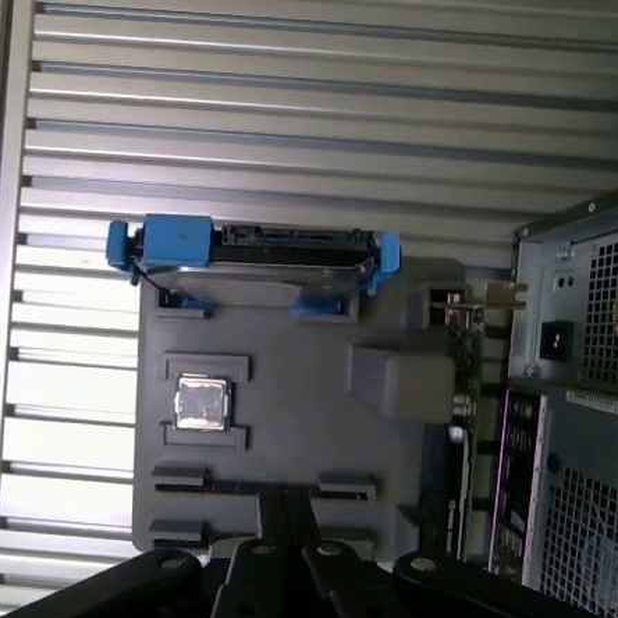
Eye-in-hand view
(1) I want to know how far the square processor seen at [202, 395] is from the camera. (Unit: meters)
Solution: approx. 0.358 meters
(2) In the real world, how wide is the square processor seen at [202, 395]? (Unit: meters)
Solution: approx. 0.036 meters
